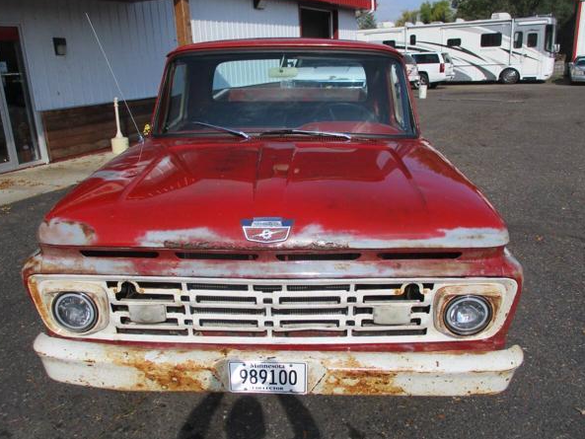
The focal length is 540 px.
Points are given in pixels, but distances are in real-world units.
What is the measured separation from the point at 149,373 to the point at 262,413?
79cm

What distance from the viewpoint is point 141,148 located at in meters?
3.22

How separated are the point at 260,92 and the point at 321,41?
19.9 inches

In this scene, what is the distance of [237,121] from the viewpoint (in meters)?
3.36

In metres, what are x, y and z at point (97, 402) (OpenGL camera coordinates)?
(-1.03, -0.97, -2.83)

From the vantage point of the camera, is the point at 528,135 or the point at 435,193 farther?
the point at 528,135

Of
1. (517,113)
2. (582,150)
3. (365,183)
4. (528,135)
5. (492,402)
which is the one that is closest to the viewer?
(365,183)

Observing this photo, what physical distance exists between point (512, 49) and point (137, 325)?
27.6 meters

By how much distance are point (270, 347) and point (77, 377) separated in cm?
83

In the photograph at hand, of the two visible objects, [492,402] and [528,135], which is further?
[528,135]

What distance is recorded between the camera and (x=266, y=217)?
2.10 m

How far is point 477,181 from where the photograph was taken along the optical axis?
7579mm

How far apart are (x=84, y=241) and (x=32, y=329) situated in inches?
71.9

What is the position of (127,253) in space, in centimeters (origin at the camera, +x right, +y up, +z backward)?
(-65, -13, -212)

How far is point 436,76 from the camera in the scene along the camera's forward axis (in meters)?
25.9

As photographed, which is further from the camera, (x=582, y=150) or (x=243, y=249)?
(x=582, y=150)

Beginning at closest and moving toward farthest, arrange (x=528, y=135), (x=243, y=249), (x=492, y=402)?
(x=243, y=249)
(x=492, y=402)
(x=528, y=135)

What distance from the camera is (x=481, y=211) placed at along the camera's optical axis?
2186mm

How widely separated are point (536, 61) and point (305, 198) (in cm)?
2731

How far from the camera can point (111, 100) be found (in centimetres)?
1023

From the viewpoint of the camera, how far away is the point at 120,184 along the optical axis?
2.49 m

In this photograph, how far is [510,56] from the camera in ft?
85.8

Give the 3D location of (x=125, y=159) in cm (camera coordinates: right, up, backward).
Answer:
(-94, 34, -302)
